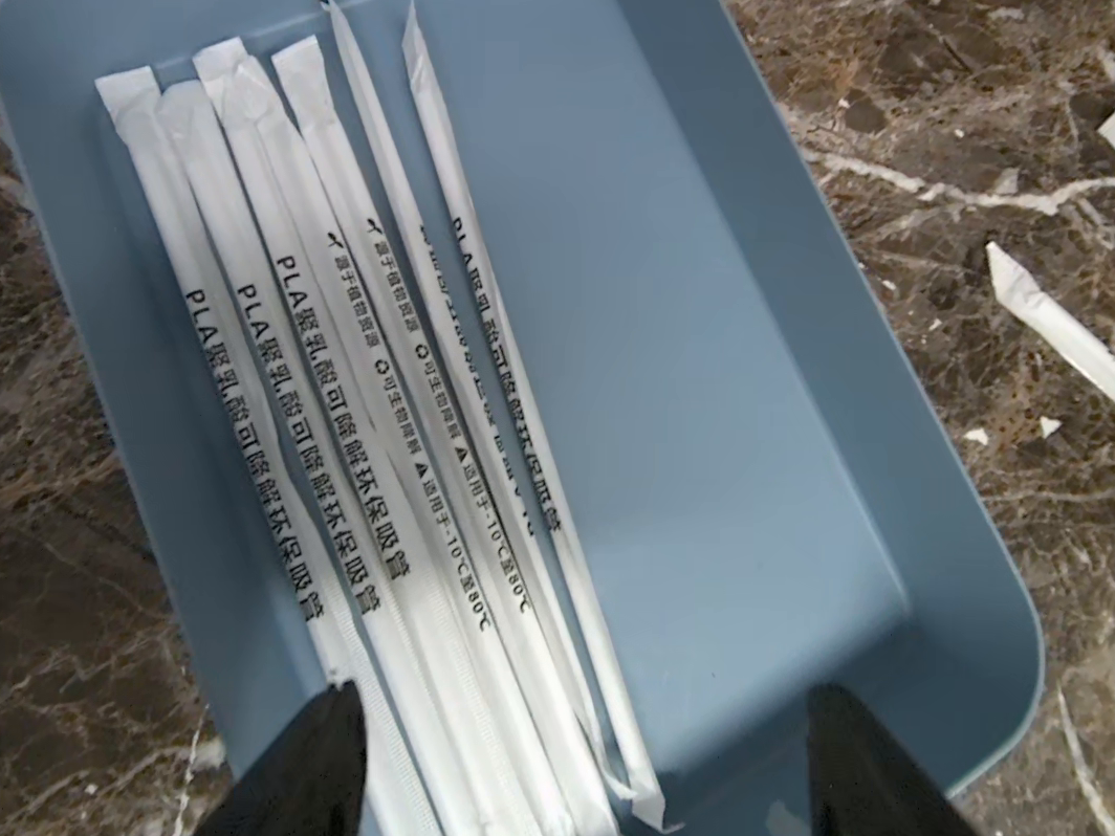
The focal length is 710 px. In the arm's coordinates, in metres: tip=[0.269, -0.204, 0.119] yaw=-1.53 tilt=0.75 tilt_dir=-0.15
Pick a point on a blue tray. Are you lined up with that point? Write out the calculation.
Blue tray: pixel (785, 529)
Spot straight below the gripper: (502, 617)
Error right in the image ~ 0.087 m
Error up in the image ~ 0.021 m
Image right, in the arm's axes = (cos(yaw), sin(yaw)) = (cos(-1.53), sin(-1.53)) = (0.041, -0.999)
Image up, in the arm's axes = (-sin(yaw), cos(yaw)) = (0.999, 0.041)
Move = error right * image right + error up * image up = 0.087 * (0.041, -0.999) + 0.021 * (0.999, 0.041) = (0.025, -0.086) m
Target = tip + move = (0.269, -0.204) + (0.025, -0.086) = (0.294, -0.290) m
Length of the move = sqrt(0.025**2 + (-0.086)**2) = 0.090 m
Lined up (within 0.02 m)? 0.090 >= 0.02, so no
